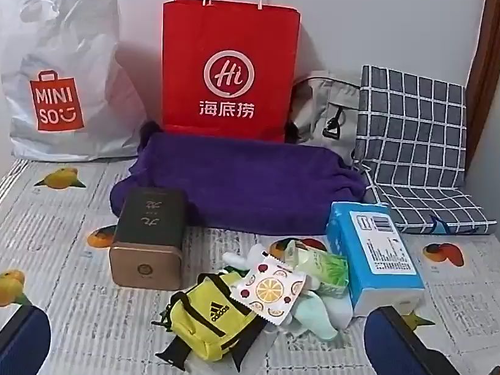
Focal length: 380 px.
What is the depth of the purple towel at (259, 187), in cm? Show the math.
Physical size ≈ 36.6 cm
Endpoints: (129, 174), (362, 198)
Apparent size = √((362 - 129)² + (198 - 174)²) = 234 px
Depth = focal length · physical size / apparent size = 380 · 36.6 / 234 = 59.4 cm
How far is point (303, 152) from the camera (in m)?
0.672
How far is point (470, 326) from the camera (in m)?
0.394
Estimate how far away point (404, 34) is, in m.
0.675
